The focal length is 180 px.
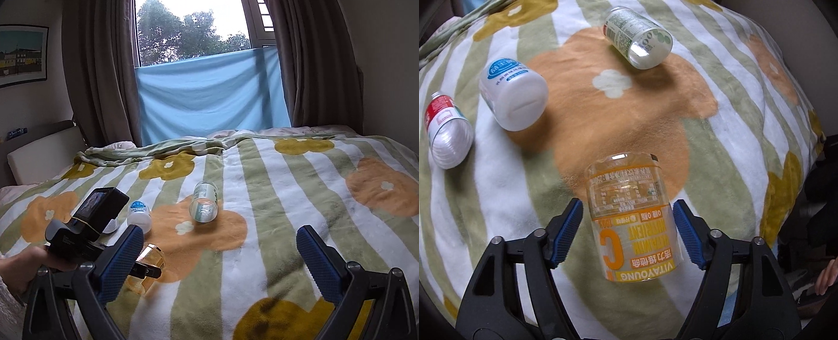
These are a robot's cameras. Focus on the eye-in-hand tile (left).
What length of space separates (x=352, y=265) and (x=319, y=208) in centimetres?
33.5

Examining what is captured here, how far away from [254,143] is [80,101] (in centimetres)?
108.9

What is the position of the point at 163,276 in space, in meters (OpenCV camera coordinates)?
(-0.082, 0.185, 0.273)

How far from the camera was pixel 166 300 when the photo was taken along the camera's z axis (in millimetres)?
225

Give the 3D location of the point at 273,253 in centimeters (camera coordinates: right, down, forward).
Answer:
(10.9, 14.2, 27.5)

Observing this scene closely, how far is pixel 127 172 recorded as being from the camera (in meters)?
0.753

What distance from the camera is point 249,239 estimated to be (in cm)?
32.4

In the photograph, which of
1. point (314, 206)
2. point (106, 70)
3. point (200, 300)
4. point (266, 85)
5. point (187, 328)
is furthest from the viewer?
point (266, 85)

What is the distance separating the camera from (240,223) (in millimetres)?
372

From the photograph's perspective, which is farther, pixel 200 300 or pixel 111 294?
pixel 200 300

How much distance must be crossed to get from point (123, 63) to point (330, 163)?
1.067m

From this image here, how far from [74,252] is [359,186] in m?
0.590

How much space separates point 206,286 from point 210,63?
44.11 inches

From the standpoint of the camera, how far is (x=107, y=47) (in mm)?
740

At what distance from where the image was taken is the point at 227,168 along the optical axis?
2.028 feet

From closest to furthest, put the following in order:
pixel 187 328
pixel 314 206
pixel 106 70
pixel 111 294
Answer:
pixel 111 294 < pixel 187 328 < pixel 314 206 < pixel 106 70

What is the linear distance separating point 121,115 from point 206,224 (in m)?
0.828

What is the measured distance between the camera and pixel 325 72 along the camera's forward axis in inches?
30.51

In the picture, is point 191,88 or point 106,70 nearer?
point 106,70

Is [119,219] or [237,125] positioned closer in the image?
[119,219]

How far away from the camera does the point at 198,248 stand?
0.328 m

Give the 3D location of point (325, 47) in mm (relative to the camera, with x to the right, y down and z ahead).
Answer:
(639, -699, 702)

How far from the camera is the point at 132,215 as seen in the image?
0.379m
